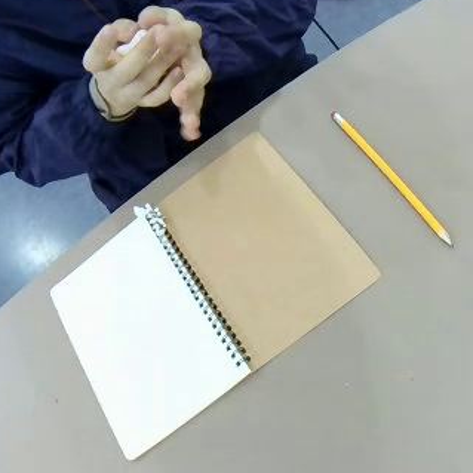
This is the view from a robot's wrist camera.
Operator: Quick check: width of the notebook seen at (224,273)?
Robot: 0.281 m
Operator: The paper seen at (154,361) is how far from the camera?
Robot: 0.483 m
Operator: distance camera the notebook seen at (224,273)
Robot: 0.491 m
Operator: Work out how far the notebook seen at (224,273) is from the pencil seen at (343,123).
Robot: 0.185 m
